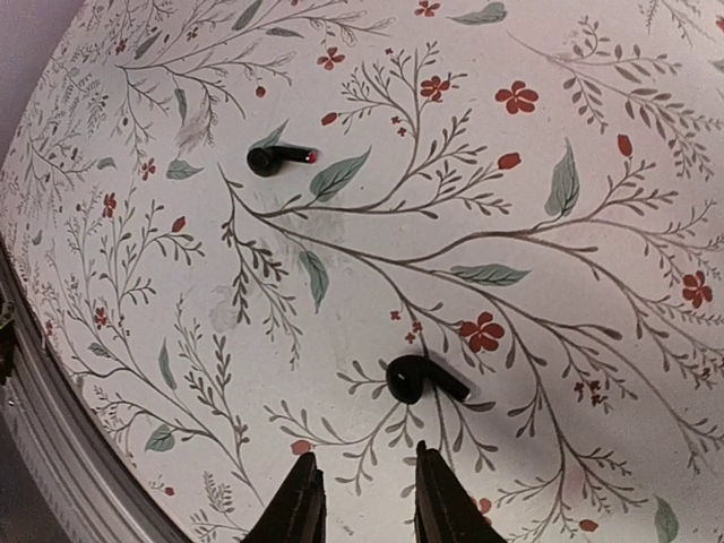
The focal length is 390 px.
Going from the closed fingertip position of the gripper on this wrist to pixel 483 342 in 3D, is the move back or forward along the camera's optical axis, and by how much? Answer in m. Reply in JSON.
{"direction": "forward", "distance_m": 0.042}

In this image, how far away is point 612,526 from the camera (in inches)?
4.19

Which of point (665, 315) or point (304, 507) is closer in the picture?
point (304, 507)

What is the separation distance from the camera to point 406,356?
0.142 m

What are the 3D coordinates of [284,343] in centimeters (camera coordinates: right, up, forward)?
(-3.4, -3.2, 16.4)

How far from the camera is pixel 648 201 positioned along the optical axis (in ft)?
0.386

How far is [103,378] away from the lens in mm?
210

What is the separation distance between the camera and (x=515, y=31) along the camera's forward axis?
0.466ft

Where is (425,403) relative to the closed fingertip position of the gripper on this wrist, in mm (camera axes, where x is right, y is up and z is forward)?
(22, 1, 47)

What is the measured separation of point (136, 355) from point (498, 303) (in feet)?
0.651

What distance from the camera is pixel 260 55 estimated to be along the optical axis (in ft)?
0.625

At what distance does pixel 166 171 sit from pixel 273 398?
14.5 cm

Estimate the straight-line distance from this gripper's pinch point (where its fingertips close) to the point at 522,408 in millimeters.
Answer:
66

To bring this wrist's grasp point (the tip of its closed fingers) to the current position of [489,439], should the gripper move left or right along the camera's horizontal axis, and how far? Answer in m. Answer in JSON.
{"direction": "right", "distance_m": 0.045}

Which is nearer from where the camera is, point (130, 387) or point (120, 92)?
point (130, 387)

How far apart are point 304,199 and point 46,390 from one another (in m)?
0.291

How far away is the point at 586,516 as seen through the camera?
0.365 ft

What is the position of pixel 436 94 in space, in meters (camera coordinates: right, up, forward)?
(0.031, 0.075, 0.152)

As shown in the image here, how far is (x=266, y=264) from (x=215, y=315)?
0.126 feet

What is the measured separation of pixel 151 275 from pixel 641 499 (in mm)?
264

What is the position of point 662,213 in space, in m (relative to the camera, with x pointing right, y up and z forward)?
(0.113, 0.021, 0.115)

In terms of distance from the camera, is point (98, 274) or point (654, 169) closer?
point (654, 169)

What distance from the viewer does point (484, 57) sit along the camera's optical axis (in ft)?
0.480

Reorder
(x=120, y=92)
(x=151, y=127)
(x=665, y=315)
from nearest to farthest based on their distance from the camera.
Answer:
(x=665, y=315) < (x=151, y=127) < (x=120, y=92)

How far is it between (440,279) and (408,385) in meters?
0.041

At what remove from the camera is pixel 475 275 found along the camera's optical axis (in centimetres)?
13.9

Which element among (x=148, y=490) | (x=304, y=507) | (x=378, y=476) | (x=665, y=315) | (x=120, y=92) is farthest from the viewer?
(x=120, y=92)
